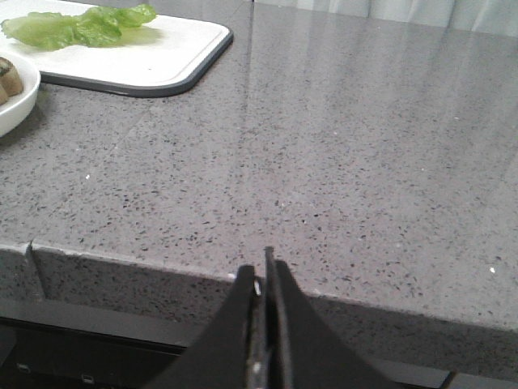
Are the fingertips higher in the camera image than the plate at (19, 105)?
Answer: no
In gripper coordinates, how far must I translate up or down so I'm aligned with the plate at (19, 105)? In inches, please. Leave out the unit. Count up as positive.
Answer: 1.1
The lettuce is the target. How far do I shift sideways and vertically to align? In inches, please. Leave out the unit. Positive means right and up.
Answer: -6.7, 3.0
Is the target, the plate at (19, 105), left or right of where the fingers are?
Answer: left
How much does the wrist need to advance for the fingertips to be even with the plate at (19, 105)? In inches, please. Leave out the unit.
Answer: 6.2
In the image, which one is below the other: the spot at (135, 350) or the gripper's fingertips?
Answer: the spot at (135, 350)
